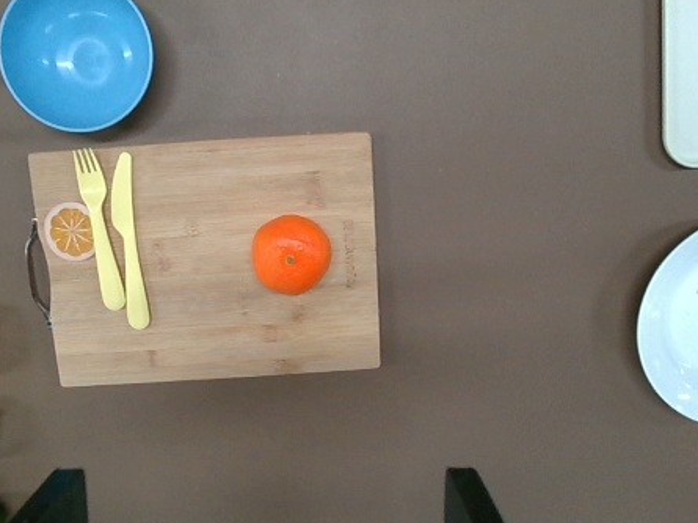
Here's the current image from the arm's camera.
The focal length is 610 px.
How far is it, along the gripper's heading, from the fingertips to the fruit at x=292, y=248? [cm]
38.2 centimetres.
